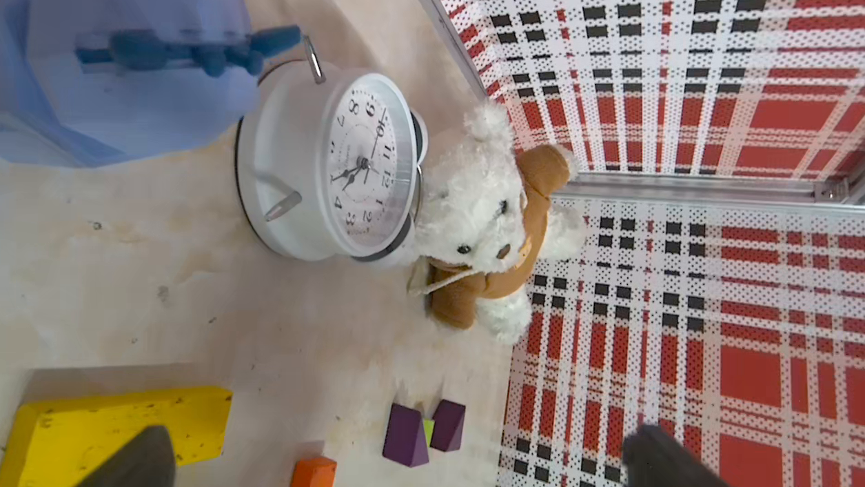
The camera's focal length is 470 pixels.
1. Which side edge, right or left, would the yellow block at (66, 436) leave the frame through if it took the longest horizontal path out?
Right.
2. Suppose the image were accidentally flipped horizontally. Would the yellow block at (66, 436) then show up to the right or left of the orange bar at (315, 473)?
Right.
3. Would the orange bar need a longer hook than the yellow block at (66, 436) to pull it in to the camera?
Yes.
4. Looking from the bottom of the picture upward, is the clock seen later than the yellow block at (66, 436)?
Yes.
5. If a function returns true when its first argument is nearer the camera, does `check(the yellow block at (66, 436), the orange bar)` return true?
Yes.
